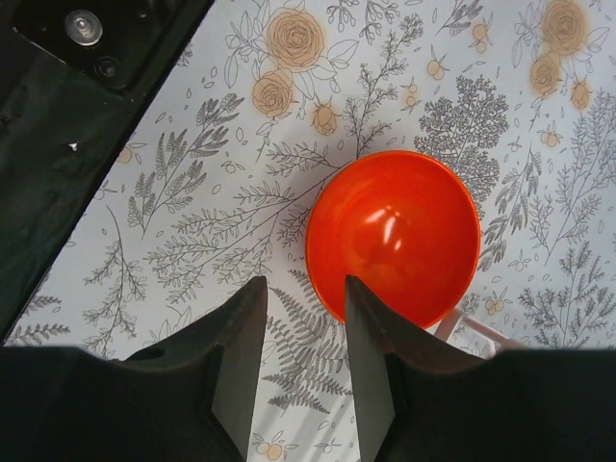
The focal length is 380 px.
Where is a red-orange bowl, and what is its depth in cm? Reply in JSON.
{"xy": [395, 236], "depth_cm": 25.7}
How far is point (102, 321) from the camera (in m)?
0.25
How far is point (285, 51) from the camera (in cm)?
25.3
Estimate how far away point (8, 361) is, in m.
0.03
